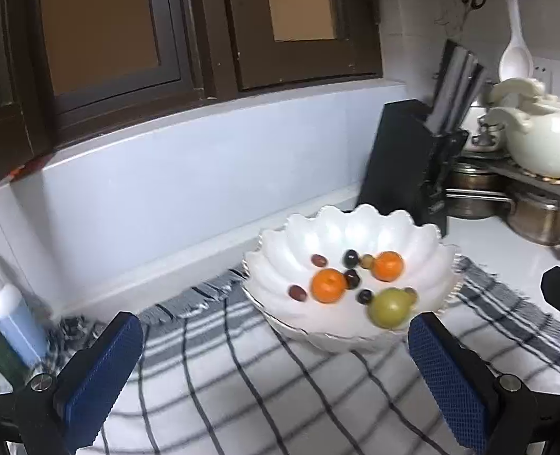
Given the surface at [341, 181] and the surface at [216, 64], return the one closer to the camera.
surface at [216, 64]
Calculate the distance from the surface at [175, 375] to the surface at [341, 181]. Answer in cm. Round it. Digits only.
45
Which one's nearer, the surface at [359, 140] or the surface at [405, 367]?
surface at [405, 367]
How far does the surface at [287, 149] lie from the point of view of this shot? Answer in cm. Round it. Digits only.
52
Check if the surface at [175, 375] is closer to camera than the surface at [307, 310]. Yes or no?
yes
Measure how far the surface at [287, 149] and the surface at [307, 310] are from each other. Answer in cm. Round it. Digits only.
26
